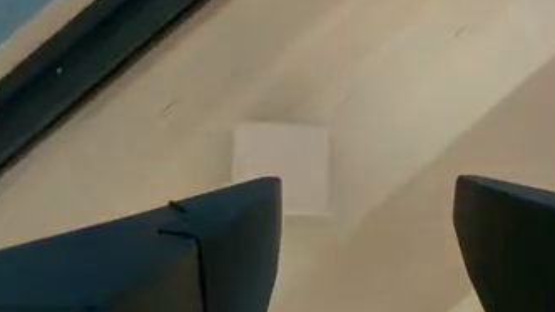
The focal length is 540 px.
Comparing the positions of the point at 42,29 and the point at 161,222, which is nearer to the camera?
the point at 161,222

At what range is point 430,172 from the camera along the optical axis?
211mm

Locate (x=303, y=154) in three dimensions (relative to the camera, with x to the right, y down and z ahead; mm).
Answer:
(9, -1, 185)

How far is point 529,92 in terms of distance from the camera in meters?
0.21

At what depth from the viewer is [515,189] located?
0.09 metres

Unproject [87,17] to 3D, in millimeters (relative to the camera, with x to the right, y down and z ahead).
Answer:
(-72, -53, 208)

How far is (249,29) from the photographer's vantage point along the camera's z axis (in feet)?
0.71

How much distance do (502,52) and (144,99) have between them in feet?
0.47

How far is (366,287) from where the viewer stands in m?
0.21

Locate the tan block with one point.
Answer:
[283,166]

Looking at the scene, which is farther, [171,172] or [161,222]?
[171,172]

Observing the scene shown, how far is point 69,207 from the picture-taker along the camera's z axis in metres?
0.23

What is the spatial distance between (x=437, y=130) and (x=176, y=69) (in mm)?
107

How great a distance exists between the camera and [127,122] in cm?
22.3

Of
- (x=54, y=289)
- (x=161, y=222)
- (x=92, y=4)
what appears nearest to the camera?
(x=54, y=289)

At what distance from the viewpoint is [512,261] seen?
8.5 centimetres

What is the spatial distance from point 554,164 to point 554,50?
0.04m
